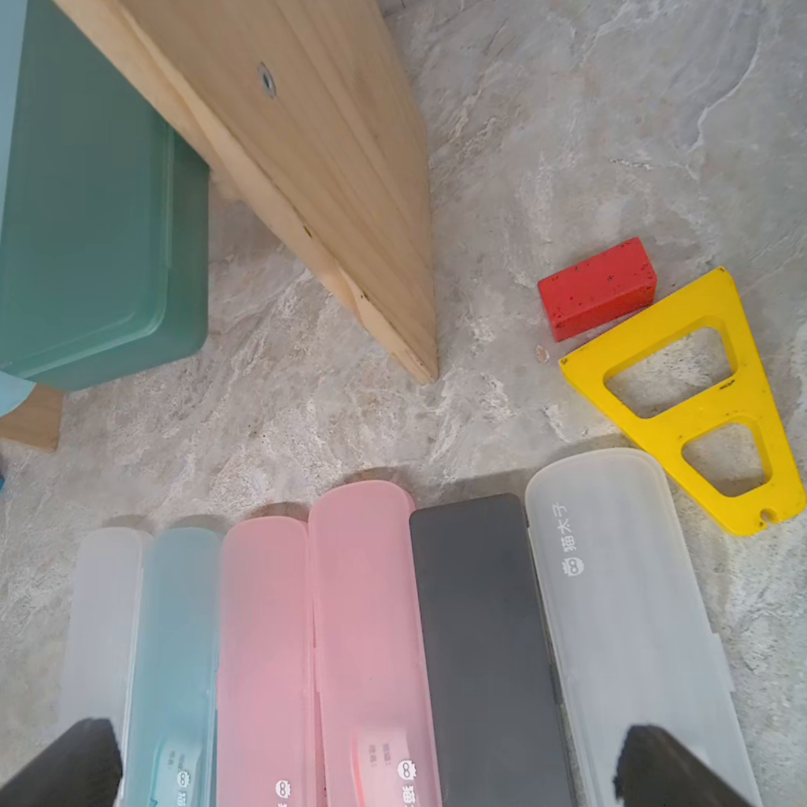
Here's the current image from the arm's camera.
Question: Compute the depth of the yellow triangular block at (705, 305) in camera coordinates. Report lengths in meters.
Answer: 0.295m

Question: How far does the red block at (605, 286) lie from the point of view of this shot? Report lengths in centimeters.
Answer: 30.5cm

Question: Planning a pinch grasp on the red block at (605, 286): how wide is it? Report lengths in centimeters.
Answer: 3.7cm

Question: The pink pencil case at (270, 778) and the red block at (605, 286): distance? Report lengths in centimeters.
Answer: 35.5cm

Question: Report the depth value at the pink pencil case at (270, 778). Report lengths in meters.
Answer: 0.349m

